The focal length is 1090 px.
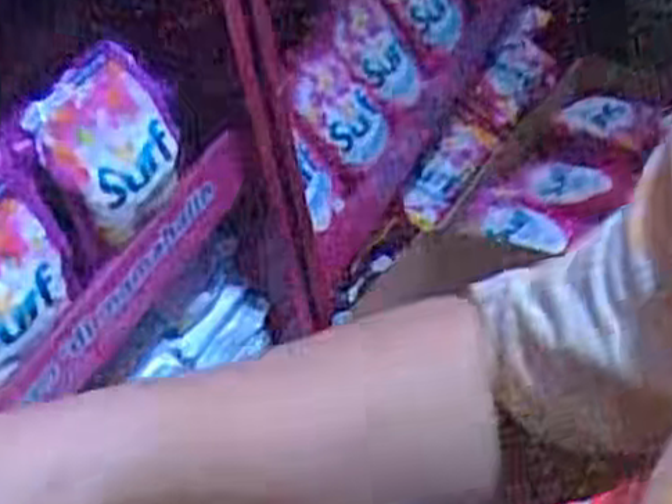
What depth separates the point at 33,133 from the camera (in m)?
0.569

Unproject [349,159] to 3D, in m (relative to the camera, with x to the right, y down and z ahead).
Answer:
(0.012, -0.077, 0.907)

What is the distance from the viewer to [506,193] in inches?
42.66

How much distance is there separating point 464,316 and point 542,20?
35.45 inches

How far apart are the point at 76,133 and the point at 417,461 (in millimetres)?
315

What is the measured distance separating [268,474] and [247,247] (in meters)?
0.478

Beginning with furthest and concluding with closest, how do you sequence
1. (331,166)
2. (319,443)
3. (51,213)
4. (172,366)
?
1. (331,166)
2. (172,366)
3. (51,213)
4. (319,443)

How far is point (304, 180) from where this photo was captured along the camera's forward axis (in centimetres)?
83.9

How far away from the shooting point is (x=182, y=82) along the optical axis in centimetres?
66.4

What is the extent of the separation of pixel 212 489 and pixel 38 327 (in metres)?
0.280

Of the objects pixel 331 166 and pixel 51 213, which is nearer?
pixel 51 213

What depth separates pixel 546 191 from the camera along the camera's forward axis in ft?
3.555

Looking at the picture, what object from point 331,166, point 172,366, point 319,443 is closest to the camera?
point 319,443

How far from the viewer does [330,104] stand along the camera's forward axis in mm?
907

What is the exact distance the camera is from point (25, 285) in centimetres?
56.4

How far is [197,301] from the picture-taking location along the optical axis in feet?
2.561

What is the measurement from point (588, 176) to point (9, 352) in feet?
2.265

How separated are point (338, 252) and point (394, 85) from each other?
16.4cm

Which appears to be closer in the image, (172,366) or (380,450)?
(380,450)

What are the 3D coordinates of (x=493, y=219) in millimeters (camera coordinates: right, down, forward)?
(153, -32, 1045)

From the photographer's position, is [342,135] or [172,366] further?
[342,135]

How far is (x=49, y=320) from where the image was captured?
0.585 m

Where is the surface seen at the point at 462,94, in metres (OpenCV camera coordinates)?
(0.129, -0.160, 1.106)
